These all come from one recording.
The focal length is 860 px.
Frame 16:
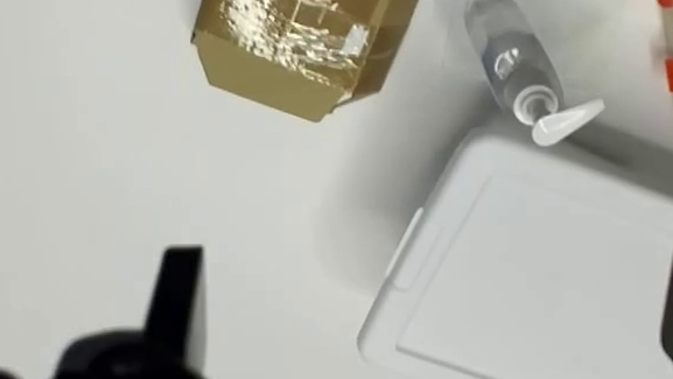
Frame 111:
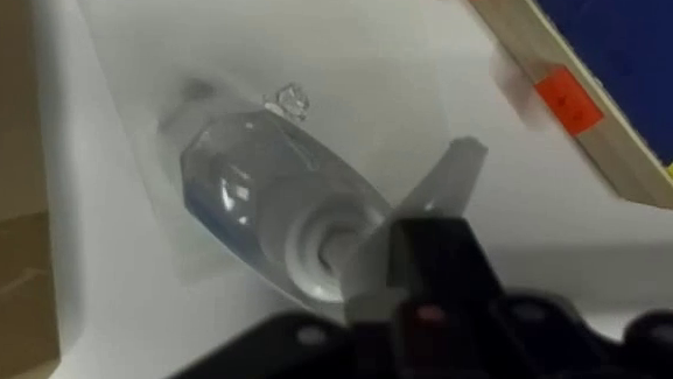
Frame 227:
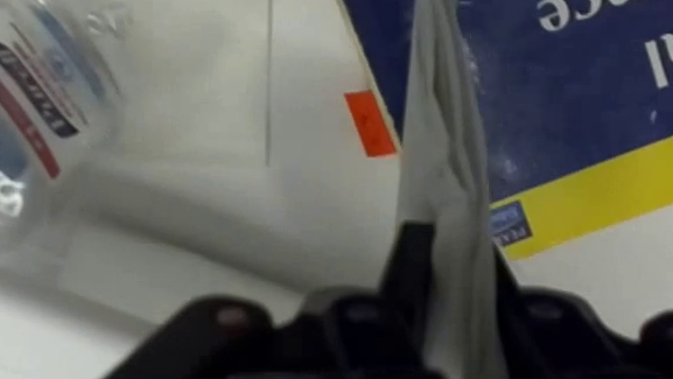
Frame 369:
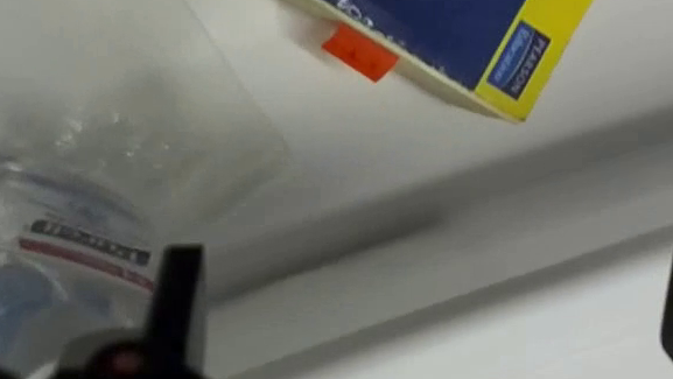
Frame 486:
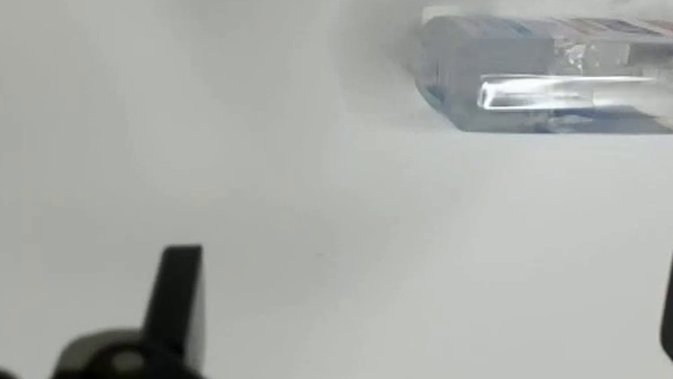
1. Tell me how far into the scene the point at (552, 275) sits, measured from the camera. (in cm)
43.6
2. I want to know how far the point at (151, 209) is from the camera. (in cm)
38.6
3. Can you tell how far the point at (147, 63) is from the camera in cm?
35.9
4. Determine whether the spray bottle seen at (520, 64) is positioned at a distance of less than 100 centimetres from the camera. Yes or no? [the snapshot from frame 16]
yes
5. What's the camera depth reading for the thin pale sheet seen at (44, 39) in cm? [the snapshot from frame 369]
29.6
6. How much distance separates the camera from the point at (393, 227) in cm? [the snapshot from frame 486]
41.1
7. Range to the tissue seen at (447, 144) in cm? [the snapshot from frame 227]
16.1
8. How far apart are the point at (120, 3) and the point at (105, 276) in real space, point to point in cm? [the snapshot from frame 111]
10.5
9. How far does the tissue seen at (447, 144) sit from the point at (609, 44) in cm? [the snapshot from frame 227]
14.9
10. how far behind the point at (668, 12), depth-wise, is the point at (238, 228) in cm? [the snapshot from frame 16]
11.6
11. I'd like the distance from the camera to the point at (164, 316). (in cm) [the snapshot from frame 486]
12.9
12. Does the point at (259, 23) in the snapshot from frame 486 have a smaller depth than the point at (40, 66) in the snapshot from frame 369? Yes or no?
no
